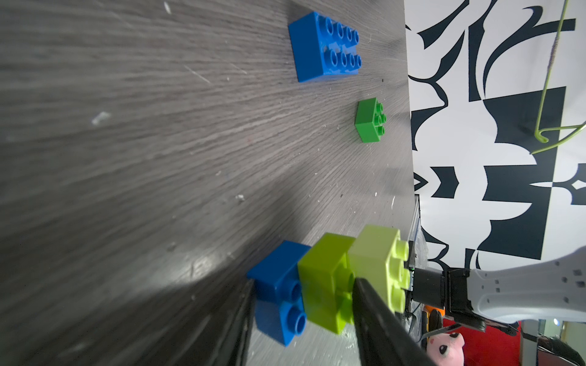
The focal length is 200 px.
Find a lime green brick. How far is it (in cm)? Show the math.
Location: (326, 277)
Opposite edges: (301, 283), (353, 283)
Size in pixels = 353 - 301 = 52 px
Physical size ≈ 2.2 cm
Distance = focal length × physical size / size in pixels = 200 × 2.2 / 52 = 8.5 cm
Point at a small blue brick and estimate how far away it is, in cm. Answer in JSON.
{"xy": [279, 313], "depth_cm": 8.1}
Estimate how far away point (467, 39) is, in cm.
48.2
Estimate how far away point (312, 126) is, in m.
0.13
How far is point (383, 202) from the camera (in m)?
0.28
